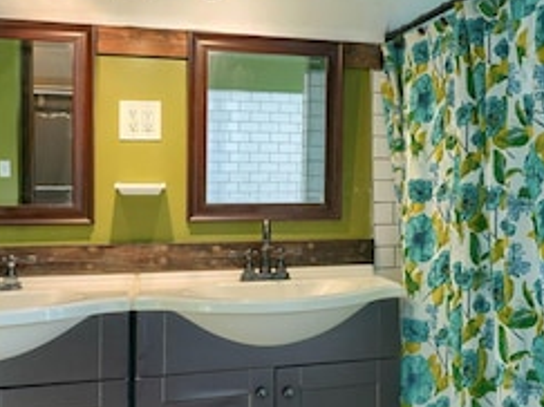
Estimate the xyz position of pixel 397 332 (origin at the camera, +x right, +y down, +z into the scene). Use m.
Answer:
(0.42, 0.42, 2.04)

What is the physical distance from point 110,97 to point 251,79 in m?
0.49

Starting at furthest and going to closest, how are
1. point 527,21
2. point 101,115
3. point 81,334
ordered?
point 101,115 → point 81,334 → point 527,21

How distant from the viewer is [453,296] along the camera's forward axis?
178 cm

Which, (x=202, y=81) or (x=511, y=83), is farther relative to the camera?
(x=202, y=81)

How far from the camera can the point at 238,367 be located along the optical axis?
6.39ft

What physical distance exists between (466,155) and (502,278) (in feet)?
1.17

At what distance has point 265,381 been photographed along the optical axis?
196cm

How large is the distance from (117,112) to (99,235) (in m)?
0.43

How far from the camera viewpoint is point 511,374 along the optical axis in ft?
4.88

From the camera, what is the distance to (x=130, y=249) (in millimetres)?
2276

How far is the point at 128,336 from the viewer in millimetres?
1925

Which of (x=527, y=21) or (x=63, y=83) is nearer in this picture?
(x=527, y=21)

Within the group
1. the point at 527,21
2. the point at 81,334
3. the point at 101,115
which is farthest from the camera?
the point at 101,115

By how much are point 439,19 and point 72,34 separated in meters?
1.21

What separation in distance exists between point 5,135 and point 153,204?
0.52 meters

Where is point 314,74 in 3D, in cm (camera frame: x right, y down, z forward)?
(17, -48, 235)

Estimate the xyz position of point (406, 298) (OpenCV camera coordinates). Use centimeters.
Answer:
(46, 32, 208)

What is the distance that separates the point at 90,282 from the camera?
2237mm

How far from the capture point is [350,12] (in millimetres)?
2215

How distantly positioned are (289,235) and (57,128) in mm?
875

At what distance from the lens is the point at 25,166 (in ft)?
7.29

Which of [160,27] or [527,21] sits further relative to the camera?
[160,27]
